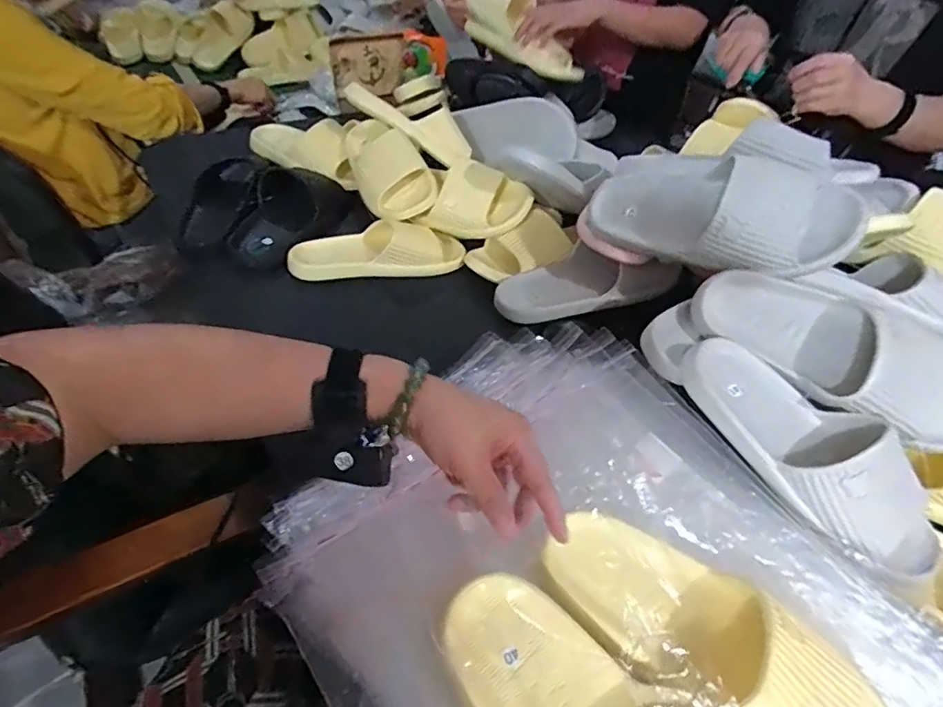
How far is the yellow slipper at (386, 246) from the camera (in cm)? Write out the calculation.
Edges: (287, 254), (464, 246)
True size across the line of sight ≈ 24.7 cm
Apparent size = √((464 − 287)² + (254 − 246)²) = 177 px
Focal length ≈ 540 px
Depth = focal length × true size ÷ apparent size = 540 × 24.7 ÷ 177 = 75.4 cm
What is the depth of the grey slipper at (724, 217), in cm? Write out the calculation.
Edges: (586, 206), (865, 231)
True size across the line of sight ≈ 30.8 cm
Apparent size = √((865 − 586)² + (231 − 206)²) = 280 px
Depth = focal length × true size ÷ apparent size = 540 × 30.8 ÷ 280 = 59.4 cm
